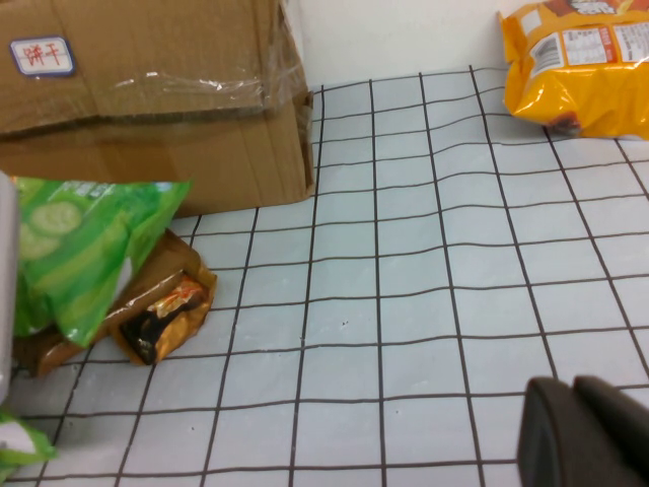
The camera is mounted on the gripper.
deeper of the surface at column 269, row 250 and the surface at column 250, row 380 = The surface at column 269, row 250.
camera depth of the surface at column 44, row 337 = 40 centimetres.
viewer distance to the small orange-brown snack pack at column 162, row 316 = 39 centimetres.
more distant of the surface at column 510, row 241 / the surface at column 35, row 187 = The surface at column 510, row 241.
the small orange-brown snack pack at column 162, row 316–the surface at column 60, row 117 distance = 16 centimetres.
